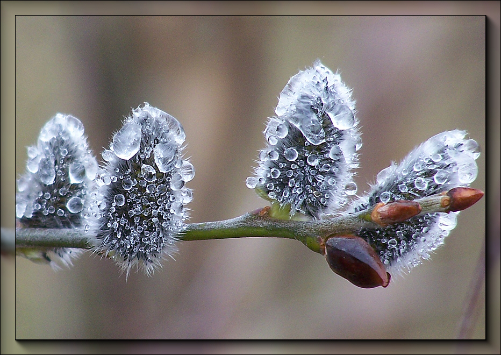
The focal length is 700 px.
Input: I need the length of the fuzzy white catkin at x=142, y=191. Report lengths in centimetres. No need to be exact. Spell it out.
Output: Two centimetres.
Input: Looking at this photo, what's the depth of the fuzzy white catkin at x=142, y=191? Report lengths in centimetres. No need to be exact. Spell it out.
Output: Nine centimetres.
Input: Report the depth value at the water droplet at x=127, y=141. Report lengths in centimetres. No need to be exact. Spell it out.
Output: Nine centimetres.
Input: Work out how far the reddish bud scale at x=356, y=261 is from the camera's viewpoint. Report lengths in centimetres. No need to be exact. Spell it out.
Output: Nine centimetres.
